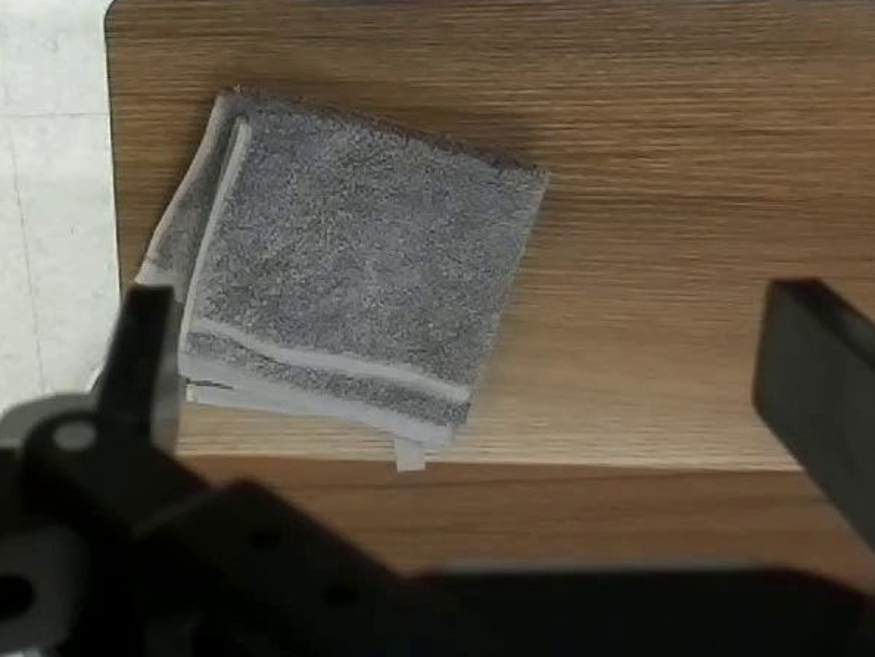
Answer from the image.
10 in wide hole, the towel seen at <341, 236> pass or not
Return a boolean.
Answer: true
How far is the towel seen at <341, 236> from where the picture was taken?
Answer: about 22 in
